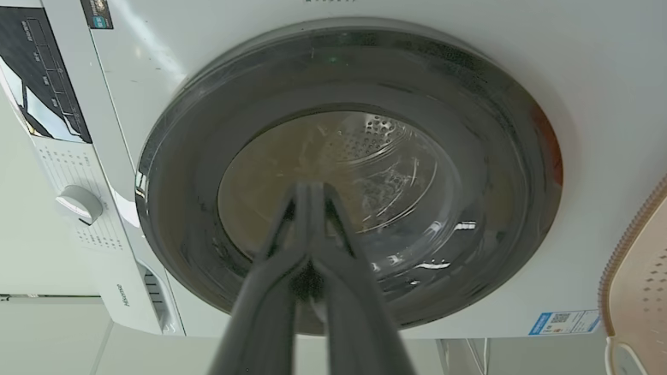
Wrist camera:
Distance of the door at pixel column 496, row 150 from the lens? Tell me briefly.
45.6cm, roughly.
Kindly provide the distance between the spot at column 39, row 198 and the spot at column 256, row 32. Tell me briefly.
The distance is about 114.0cm.
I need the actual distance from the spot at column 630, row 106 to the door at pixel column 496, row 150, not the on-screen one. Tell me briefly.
Straight line: 15.8cm.
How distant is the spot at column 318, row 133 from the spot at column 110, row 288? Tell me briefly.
It's about 40.8cm.
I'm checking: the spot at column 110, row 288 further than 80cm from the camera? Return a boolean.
False
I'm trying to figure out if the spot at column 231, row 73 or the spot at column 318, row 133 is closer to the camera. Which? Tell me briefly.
The spot at column 231, row 73 is nearer.
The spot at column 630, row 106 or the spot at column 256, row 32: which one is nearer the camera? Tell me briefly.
Should be the spot at column 256, row 32.
